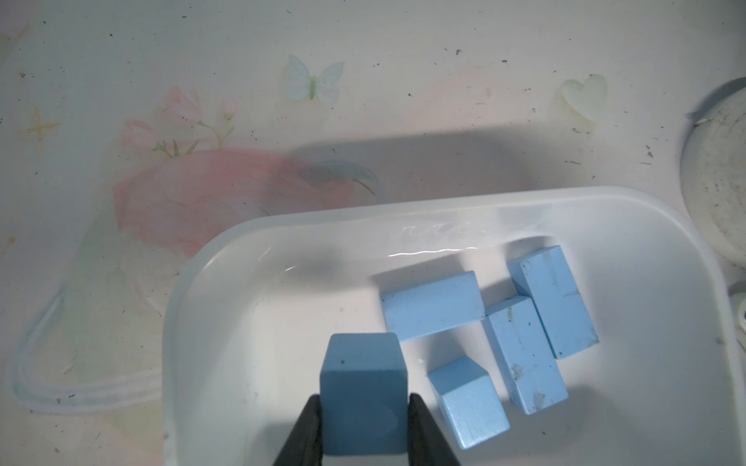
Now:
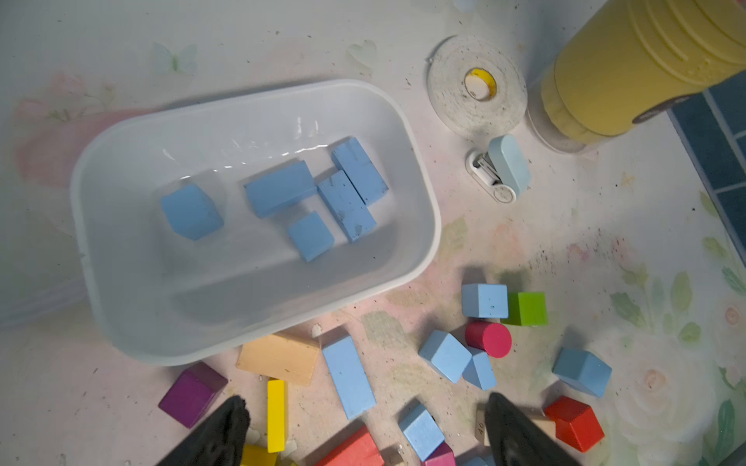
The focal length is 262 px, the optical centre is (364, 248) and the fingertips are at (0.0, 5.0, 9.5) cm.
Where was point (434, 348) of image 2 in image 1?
out of view
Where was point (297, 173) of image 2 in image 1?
[461, 292]
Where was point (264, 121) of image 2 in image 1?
[441, 225]
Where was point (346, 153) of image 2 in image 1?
[541, 271]
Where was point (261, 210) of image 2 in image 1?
[399, 337]
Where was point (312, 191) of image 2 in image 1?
[478, 321]
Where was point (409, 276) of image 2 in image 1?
out of view
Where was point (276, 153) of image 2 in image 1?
[431, 249]
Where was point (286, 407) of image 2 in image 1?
out of view
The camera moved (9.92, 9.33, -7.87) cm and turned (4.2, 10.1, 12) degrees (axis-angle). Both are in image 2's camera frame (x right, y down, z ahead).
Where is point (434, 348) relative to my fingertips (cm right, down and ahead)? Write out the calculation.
In image 1: out of view, so can't triangulate
Depth: about 23.6 cm
Right of the camera: about 6.3 cm
Down from the camera: about 8.4 cm
Offset = (right, down, depth) - fingertips = (6.3, 8.4, 23.6) - (0.0, 5.0, 9.5) = (6.3, 3.4, 14.1) cm
If I closed now, would that point be between the fingertips? no
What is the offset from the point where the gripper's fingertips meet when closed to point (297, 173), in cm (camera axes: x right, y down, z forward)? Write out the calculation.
In image 1: (461, 292)
Lens distortion: small
Corrected for the turn = (461, 292) rotated by (-4.2, -10.1, -12) degrees = (421, 293)
Parallax in x = 421 - 297 = 124 px
Pixels from centre = 421 - 364 = 57 px
Depth = (focal length * move right - pixels from centre * move ahead) / parallax = (262 * 9.92 - 57 * (-7.87)) / 124 = (2599.04 - (-448.59)) / 124 = 3047.63 / 124 = 24.6 cm
Right of the camera: about -6.4 cm
Down from the camera: about -6.6 cm
Offset = (right, down, depth) - fingertips = (-6.4, -6.6, 24.6) - (0.0, 5.0, 9.5) = (-6.4, -11.6, 15.1) cm
If I closed now, would that point be between the fingertips? no
